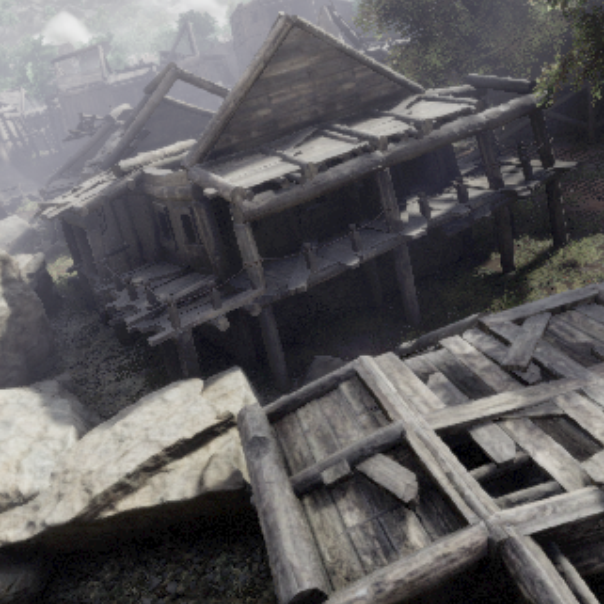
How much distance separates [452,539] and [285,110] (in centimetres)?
1429

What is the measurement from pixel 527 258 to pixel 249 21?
46863 mm

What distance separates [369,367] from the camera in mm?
10234

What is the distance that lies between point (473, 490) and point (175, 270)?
13.7 meters

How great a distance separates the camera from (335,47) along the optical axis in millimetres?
18471

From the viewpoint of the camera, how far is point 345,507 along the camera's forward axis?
305 inches

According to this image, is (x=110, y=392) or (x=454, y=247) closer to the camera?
(x=110, y=392)

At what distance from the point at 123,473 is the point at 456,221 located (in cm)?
1265

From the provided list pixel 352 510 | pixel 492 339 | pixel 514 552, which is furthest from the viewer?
pixel 492 339

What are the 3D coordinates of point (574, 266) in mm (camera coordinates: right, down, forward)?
(8531, -1046, 19957)

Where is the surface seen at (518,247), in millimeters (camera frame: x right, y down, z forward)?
(7514, -1832, 22103)

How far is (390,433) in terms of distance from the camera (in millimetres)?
8426

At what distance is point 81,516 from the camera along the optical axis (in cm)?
1028

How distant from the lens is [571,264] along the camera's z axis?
20.1 metres

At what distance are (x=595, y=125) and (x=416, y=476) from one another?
2955 centimetres

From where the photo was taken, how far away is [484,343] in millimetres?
10449

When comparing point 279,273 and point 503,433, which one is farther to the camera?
point 279,273

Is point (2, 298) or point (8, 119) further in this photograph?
point (8, 119)

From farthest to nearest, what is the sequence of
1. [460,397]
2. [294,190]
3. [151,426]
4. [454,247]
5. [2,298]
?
1. [454,247]
2. [2,298]
3. [294,190]
4. [151,426]
5. [460,397]

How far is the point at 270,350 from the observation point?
52.0ft

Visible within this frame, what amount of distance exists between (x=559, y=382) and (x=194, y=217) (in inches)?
449

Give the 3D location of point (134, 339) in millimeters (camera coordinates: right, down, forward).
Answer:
(-5990, 1373, 20892)

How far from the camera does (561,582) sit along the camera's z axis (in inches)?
229
